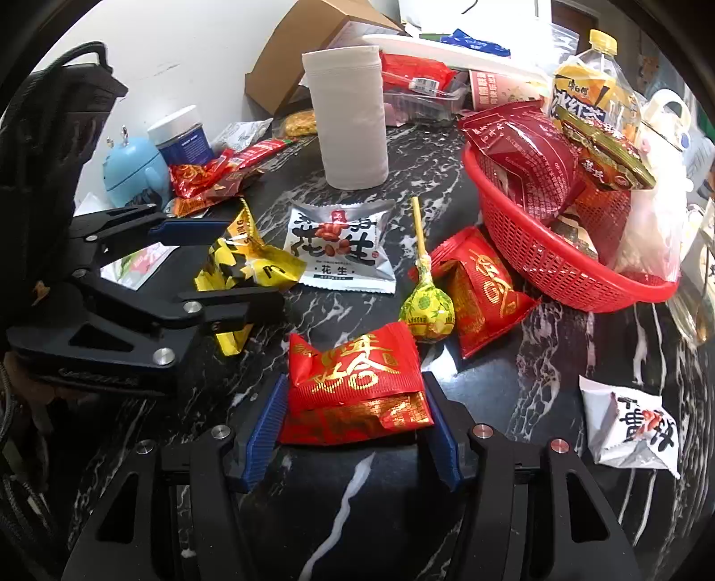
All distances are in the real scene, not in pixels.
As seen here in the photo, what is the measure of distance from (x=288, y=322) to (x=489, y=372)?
0.112 meters

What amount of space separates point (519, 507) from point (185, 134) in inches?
18.20

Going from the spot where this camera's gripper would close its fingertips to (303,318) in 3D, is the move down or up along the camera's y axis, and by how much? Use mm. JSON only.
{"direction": "up", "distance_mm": 29}

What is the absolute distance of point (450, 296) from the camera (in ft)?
0.428

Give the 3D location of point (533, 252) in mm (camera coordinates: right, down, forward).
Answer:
(92, -27, 116)

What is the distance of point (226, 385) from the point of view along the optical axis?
0.442 feet

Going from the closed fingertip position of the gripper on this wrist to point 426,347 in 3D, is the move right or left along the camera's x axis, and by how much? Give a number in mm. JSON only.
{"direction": "right", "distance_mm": 37}

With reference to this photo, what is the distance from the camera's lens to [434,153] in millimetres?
267

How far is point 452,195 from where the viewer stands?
21.3 centimetres

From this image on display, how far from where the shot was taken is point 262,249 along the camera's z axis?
5.33 inches

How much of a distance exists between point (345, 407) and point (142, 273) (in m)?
0.229

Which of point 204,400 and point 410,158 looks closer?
point 204,400

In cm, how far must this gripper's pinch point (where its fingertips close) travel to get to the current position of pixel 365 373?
3.4

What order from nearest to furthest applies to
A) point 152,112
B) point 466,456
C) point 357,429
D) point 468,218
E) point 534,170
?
point 466,456 < point 357,429 < point 534,170 < point 468,218 < point 152,112

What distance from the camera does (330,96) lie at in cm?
16.3

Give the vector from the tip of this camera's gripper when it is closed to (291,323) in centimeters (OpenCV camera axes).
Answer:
(-3.5, -2.6, 2.5)

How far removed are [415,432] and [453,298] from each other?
0.217ft

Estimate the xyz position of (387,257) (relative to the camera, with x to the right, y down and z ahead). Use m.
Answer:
(0.021, -0.029, 0.160)

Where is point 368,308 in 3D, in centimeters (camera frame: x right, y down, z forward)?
(0.9, 0.2, 15.4)

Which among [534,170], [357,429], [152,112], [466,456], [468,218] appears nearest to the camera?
[466,456]

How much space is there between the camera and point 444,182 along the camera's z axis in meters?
0.227

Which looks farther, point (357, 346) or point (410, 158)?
point (410, 158)

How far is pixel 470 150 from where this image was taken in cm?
14.2

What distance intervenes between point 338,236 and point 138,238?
12.3cm

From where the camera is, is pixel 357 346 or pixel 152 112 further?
pixel 152 112

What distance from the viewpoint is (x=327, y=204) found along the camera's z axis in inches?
8.69

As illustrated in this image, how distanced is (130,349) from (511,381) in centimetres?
16.3
